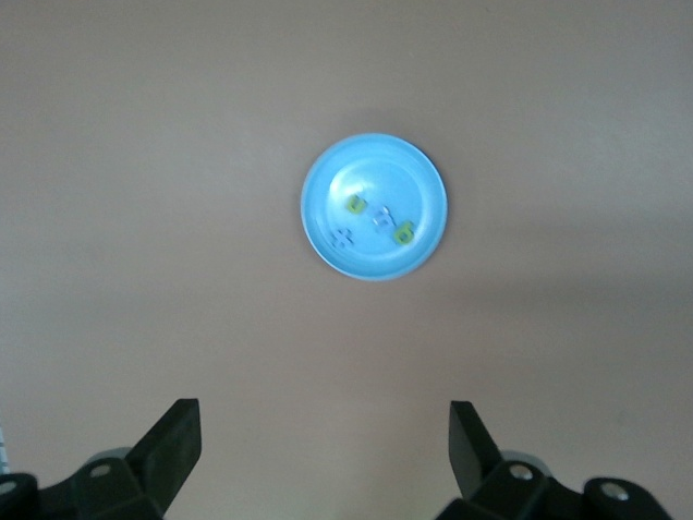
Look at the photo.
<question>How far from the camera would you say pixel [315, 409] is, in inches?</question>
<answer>About 26.2 in.</answer>
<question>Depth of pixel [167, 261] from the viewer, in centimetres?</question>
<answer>About 65.7 cm.</answer>
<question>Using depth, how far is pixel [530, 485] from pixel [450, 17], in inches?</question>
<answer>About 23.5 in.</answer>
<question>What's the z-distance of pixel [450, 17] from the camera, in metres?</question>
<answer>About 0.554 m.</answer>
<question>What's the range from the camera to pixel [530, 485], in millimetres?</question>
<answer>About 98 mm.</answer>
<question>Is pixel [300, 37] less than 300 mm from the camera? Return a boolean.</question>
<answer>False</answer>
